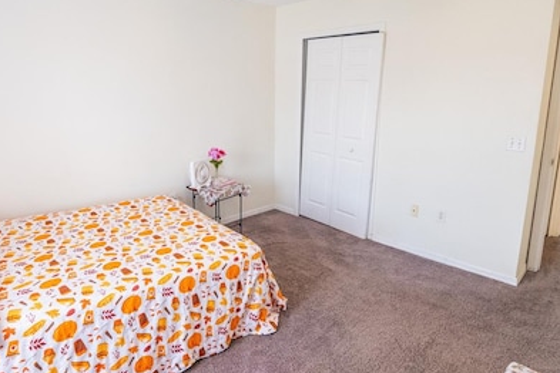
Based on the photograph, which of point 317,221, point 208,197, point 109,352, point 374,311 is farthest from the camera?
point 317,221

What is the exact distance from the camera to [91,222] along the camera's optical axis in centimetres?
259

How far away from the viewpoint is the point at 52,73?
255 cm

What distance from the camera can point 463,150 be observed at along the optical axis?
10.2ft

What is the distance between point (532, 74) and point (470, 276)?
155 centimetres

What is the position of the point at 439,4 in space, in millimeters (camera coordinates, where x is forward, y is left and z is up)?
(2966, -1213, 1412)

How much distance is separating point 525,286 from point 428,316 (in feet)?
3.07

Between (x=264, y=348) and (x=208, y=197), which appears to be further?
(x=208, y=197)

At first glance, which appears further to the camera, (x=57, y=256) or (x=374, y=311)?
(x=374, y=311)

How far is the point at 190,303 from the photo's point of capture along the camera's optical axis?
205 cm

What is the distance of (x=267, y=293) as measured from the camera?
2409 millimetres

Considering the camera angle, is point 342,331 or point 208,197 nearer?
point 342,331

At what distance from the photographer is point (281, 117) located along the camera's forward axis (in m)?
4.24

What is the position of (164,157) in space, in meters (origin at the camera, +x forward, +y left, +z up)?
(3.36, 1.07, 0.27)

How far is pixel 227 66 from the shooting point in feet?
12.0

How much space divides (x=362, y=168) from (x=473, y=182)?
3.10ft

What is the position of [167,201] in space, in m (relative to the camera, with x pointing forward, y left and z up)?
(3.08, 0.95, -0.12)

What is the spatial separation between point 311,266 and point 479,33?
7.15ft

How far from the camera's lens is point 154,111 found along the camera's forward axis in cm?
320

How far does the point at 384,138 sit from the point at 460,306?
4.83 ft

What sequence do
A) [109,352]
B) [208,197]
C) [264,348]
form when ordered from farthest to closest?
1. [208,197]
2. [264,348]
3. [109,352]

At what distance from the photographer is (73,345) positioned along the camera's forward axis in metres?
1.67

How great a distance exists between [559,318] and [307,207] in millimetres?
2271
